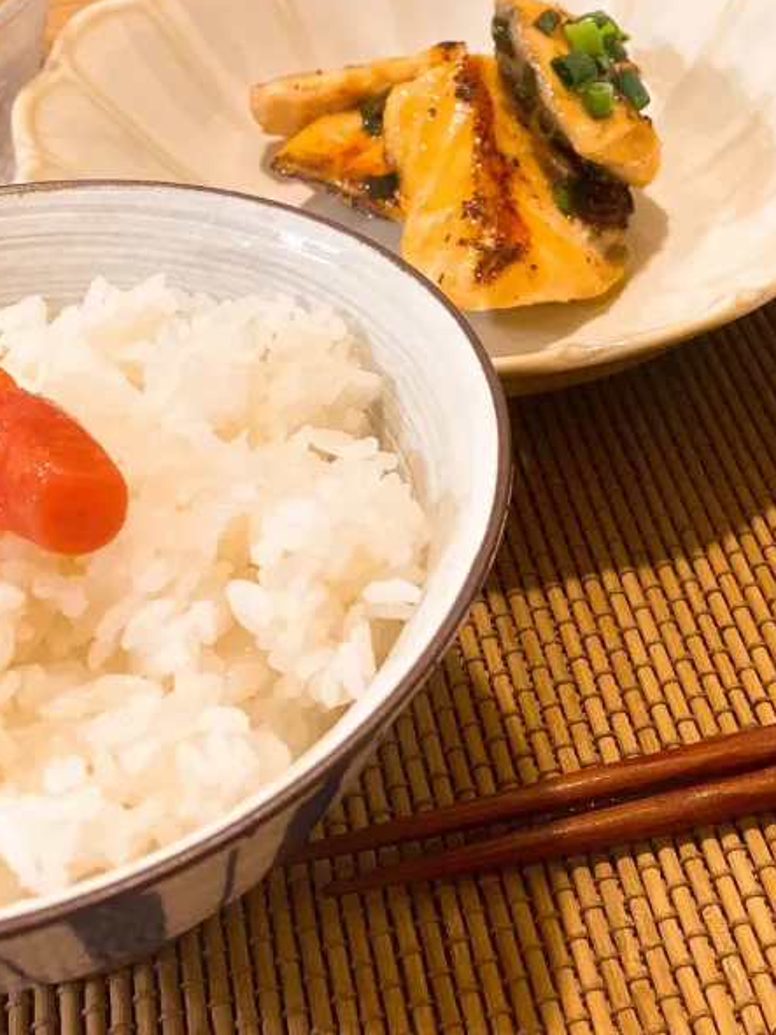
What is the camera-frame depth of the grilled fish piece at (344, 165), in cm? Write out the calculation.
Edges: (272, 168), (392, 168)
Physical size across the line of sight ~ 2.8 cm
Size in the image = 392 - 272 = 120 px
Focal length ~ 1960 px
Depth = focal length * physical size / size in the image = 1960 * 2.8 / 120 = 45.7 cm
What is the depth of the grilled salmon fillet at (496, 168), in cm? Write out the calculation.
Edges: (425, 68), (600, 299)
Physical size across the line of sight ~ 6.5 cm
Size in the image = sqrt((600 - 425)**2 + (299 - 68)**2) = 290 px
Depth = focal length * physical size / size in the image = 1960 * 6.5 / 290 = 43.9 cm
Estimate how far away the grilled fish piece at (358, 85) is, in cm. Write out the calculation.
Edges: (252, 118), (464, 47)
Physical size across the line of sight ~ 5.4 cm
Size in the image = sqrt((464 - 252)**2 + (118 - 47)**2) = 224 px
Depth = focal length * physical size / size in the image = 1960 * 5.4 / 224 = 47.2 cm
